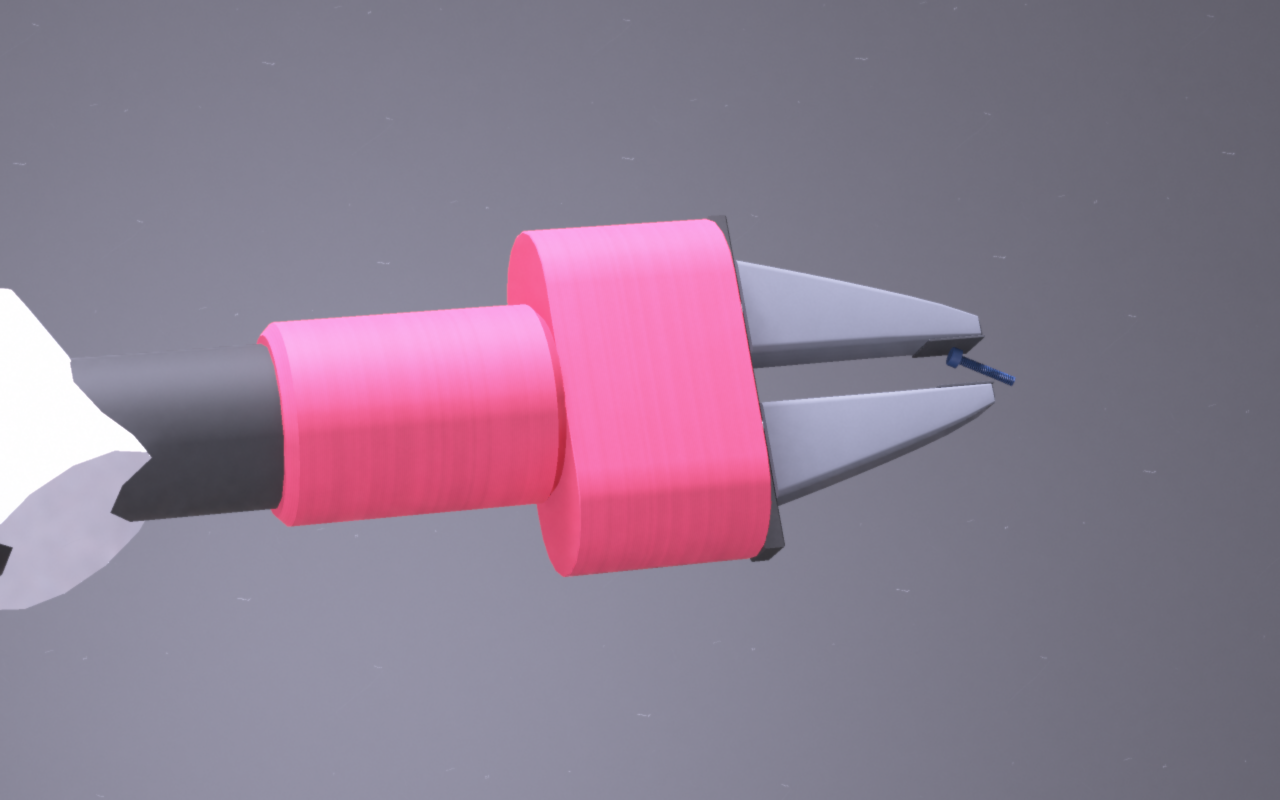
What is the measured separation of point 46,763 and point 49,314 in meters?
0.304

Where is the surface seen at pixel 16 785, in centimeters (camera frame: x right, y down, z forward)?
(-35.7, 22.1, 168.6)

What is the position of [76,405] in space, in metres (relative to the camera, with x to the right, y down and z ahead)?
(-0.142, 0.001, 0.744)

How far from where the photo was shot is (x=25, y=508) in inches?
28.70

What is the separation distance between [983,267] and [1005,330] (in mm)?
48

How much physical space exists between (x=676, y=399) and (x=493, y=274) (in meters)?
1.084

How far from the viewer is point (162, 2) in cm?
196.7

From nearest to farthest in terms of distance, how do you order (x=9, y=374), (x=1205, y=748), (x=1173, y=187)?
1. (x=9, y=374)
2. (x=1205, y=748)
3. (x=1173, y=187)

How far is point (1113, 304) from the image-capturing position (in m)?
1.864

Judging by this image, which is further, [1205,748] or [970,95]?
[970,95]

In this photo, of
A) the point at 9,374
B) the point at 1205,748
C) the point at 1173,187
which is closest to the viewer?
the point at 9,374

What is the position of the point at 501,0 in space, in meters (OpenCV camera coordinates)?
(-0.093, -0.268, 1.974)

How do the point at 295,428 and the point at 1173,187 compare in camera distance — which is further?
the point at 1173,187

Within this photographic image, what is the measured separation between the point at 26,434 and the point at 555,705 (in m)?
1.005

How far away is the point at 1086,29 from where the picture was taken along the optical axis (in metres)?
1.972

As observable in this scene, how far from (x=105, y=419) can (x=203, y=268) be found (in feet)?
3.698

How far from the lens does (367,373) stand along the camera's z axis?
30.15 inches

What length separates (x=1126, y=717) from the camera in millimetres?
1723

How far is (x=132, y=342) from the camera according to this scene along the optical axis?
6.020 feet

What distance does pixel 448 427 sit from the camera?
30.29 inches

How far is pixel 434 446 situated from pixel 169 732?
0.977 m

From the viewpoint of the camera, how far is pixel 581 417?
2.562ft
